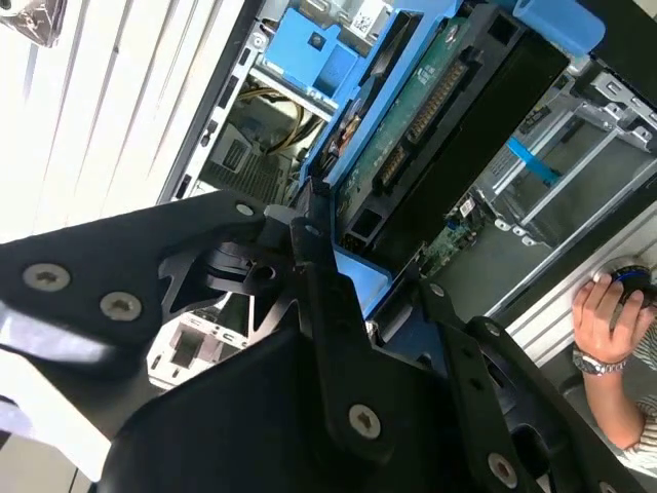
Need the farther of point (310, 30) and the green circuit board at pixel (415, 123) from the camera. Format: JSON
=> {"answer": "point (310, 30)"}
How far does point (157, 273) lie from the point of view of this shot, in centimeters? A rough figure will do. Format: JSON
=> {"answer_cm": 8}
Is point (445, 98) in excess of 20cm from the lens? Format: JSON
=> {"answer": false}
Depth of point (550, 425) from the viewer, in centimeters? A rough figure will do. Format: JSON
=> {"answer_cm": 9}
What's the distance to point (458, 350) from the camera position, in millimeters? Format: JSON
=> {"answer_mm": 93}
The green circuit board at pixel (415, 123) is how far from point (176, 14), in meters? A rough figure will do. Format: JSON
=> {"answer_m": 0.42}
